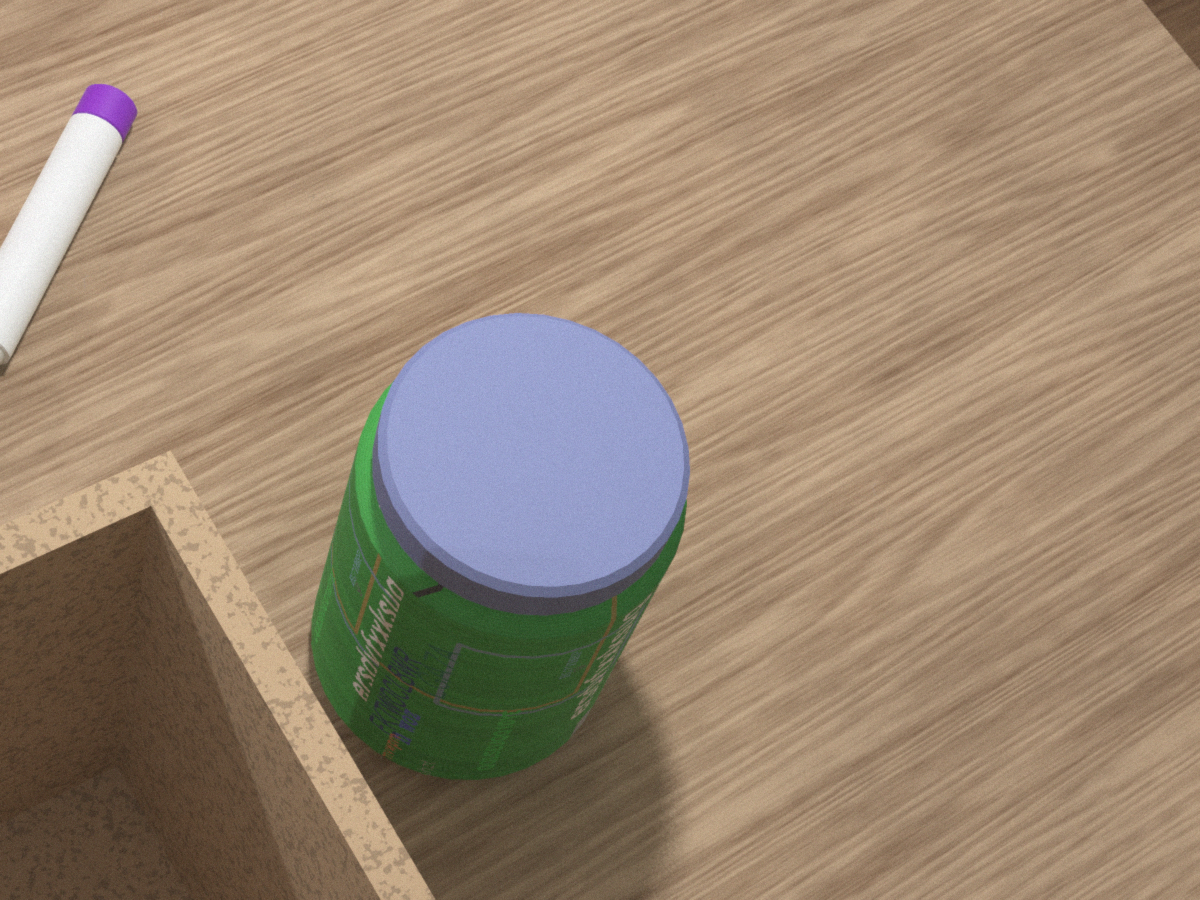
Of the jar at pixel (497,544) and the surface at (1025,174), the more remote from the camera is the surface at (1025,174).
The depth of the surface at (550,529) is 661 mm.
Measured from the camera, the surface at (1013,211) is 892 mm away.
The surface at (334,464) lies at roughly 801 mm from the camera.
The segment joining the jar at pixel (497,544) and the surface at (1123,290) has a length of 311 mm.
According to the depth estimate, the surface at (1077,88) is 920 mm from the camera.
